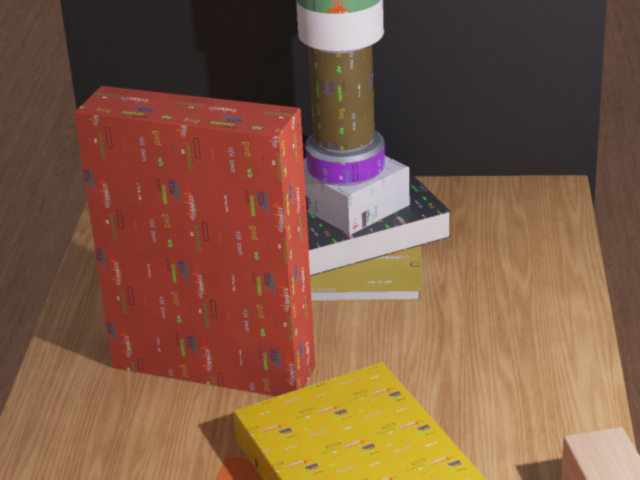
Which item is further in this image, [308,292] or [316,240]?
[316,240]

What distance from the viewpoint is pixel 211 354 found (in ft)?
4.611

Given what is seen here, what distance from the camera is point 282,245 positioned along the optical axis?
130.9cm

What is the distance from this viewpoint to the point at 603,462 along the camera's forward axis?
1.212 metres

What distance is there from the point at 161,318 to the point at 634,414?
1151mm

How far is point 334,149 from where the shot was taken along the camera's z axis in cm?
154.2

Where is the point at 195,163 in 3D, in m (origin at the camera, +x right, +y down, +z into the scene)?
(-0.110, -0.068, 1.294)

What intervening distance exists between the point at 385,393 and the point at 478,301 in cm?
22.3

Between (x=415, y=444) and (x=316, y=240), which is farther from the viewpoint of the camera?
(x=316, y=240)

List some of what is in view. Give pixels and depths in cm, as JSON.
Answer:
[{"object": "can", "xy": [346, 163], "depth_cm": 153.8}]

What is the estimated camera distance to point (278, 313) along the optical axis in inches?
53.22

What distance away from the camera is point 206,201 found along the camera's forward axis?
131.2 cm

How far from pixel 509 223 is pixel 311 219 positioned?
23.3 cm

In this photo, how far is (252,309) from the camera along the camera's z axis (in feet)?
4.461

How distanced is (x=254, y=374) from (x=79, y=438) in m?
0.175

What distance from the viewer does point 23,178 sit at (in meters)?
3.088

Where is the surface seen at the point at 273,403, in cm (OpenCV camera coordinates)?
(-4.3, 15.1, 134.3)

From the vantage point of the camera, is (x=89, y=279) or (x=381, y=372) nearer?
(x=381, y=372)
